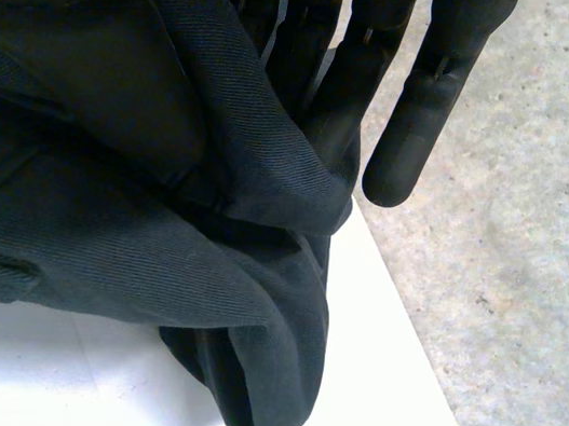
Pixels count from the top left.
more distant: point (159, 398) or point (465, 320) ... Point (465, 320).
estimated depth of point (523, 41) ... 57 cm.
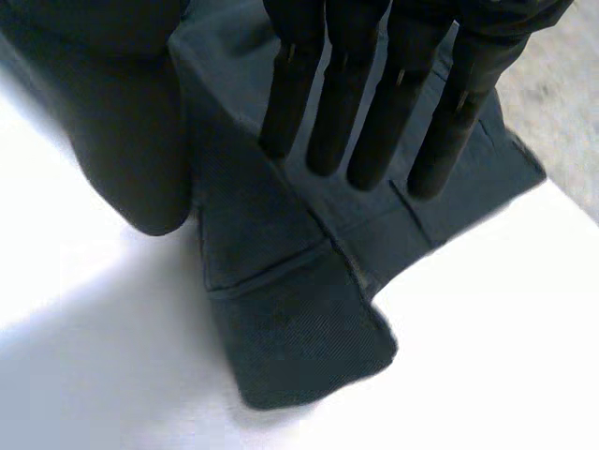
more distant: point (569, 234) or point (520, 99) ... Point (520, 99).
estimated depth of point (476, 310) ... 24 cm.
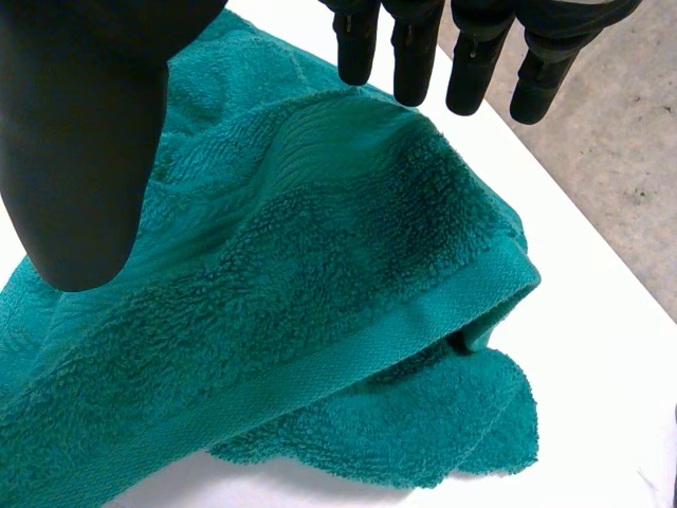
more distant: point (343, 275) or point (557, 166) ... Point (557, 166).
estimated depth of point (571, 125) ... 65 cm.
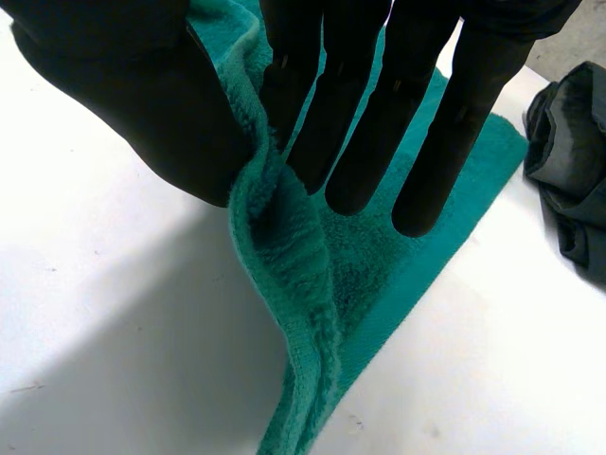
more distant: point (489, 317) or point (418, 436) ... Point (489, 317).
estimated depth of point (377, 161) ... 12 cm.
